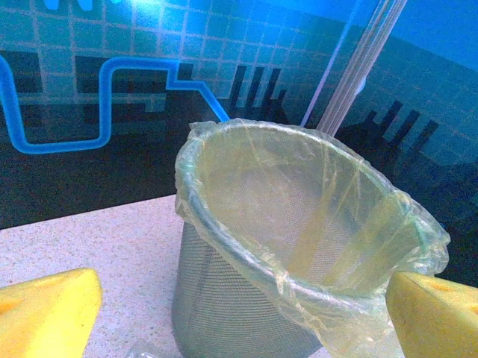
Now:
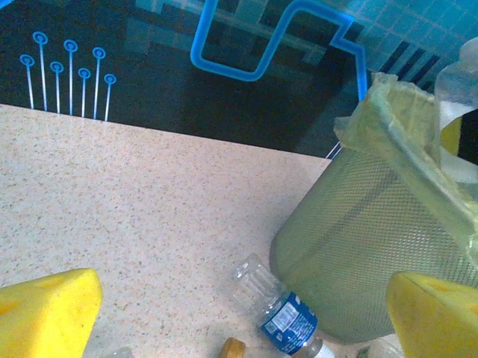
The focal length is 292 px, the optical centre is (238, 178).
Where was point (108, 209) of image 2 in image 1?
out of view
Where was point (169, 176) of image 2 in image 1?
[37, 278]
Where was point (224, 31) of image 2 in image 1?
[40, 112]
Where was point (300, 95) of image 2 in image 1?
[161, 141]
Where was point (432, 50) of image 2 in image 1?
[270, 65]
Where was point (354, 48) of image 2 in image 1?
[194, 84]
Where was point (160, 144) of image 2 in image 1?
[22, 242]
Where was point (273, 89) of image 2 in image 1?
[129, 145]
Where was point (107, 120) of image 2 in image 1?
out of view
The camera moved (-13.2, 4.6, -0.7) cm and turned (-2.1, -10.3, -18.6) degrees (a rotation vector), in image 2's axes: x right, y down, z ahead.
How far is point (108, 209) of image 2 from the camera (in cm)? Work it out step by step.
Same point in image 1: out of view, so can't triangulate
Estimated depth ~ 40.9 cm
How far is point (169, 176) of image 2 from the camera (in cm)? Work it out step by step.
Same point in image 1: (37, 278)
Lens distortion: small
Corrected for the turn = (37, 278) rotated by (2.1, 10.3, 18.6) degrees = (90, 203)
Shift in x = 90 - 169 = -79 px
Pixels from centre = 90 - 238 = -148 px
Depth = (focal length * move right - pixels from centre * move ahead) / shift = (292 * (-13.2) - (-148) * (-0.7)) / (-79) = (-3854.4 - 103.6) / (-79) = -3958 / (-79) = 50.1 cm
